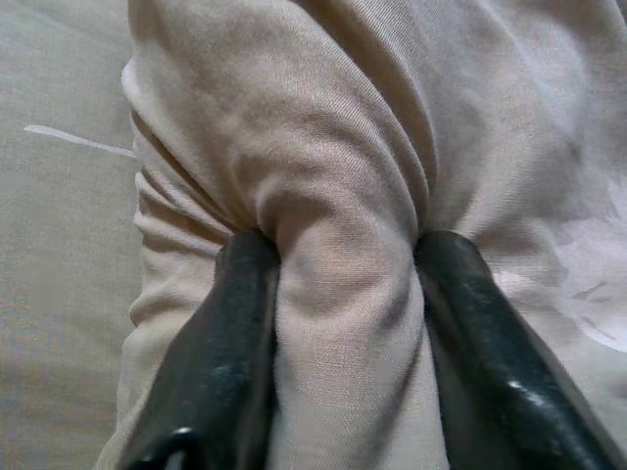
Of the spot at (285, 24) and the spot at (184, 168), the more distant from the viewpoint is the spot at (184, 168).
In camera coordinates, the pillow at (344, 285) has a depth of 0.068 m.
Checking the spot at (288, 53) against the spot at (538, 76), the farther from the camera turns out to be the spot at (538, 76).
Going straight from the spot at (318, 226) to the pillow at (344, 285) covers 0.012 m.
The estimated depth of the spot at (430, 190) from the camera is 0.089 m.
The estimated distance from the spot at (288, 53) to the spot at (430, 190) is 0.042 m.
Along the camera's viewing axis, the spot at (318, 226) is 0.072 m out.
Going straight from the spot at (538, 76) to the spot at (184, 168) covers 0.096 m.
